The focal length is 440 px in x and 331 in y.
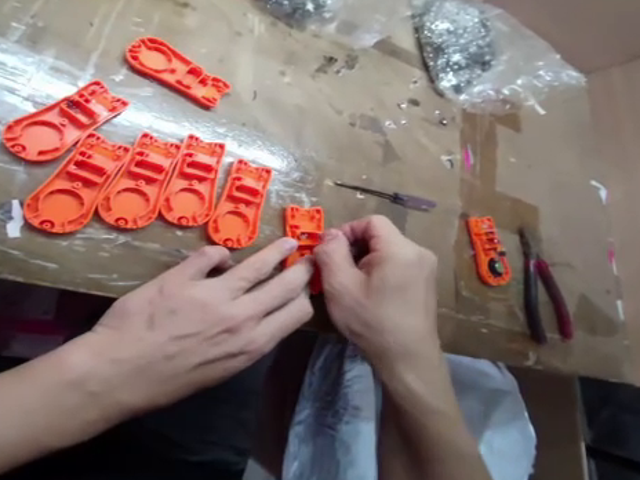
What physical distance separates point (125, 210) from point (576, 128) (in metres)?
0.708

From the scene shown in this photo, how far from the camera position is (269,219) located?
14.06 inches

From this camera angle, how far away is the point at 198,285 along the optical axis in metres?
0.283

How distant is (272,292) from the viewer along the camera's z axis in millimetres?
312

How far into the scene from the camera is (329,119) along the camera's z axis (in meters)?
0.408

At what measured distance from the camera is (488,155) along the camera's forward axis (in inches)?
22.19

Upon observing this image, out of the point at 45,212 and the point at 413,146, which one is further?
the point at 413,146

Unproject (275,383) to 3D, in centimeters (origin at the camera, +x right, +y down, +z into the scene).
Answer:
(-7.6, 27.6, 74.5)

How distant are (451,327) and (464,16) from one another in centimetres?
46.3

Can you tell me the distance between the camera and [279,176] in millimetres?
367

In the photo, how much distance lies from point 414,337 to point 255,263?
11.6 centimetres

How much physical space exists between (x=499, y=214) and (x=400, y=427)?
1.062 ft

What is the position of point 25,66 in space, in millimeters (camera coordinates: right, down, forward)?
(-199, -153, 240)

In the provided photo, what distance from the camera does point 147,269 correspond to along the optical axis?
29.5 centimetres

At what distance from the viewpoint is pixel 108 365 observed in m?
0.253

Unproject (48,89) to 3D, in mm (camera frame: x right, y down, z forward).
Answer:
(-184, -132, 248)

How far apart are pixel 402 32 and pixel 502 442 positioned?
69.9cm

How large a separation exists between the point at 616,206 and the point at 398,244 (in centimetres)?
52.7

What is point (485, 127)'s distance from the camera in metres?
0.564
